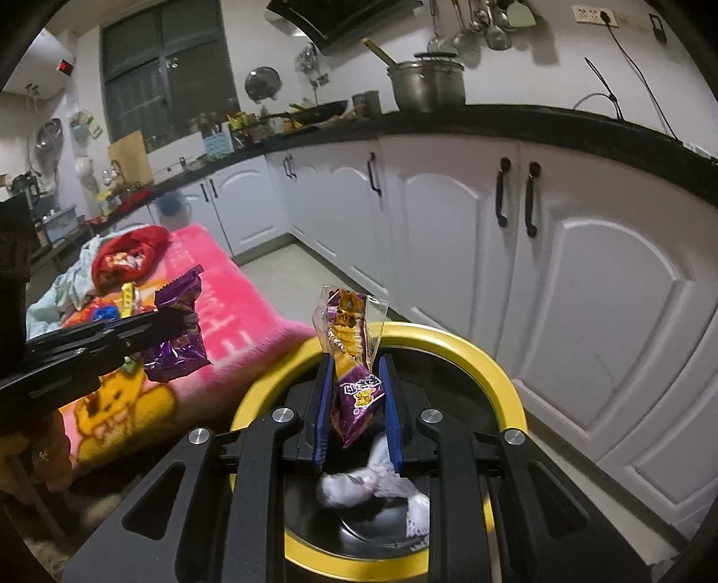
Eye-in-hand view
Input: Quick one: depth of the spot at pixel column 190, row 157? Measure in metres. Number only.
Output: 1.69
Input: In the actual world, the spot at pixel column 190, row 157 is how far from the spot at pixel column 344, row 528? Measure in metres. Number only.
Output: 2.38
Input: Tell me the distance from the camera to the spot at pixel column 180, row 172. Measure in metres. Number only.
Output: 1.70
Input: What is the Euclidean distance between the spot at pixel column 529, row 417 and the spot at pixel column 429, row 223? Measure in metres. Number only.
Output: 0.59
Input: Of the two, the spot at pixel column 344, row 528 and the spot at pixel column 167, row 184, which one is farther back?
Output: spot at pixel column 167, row 184
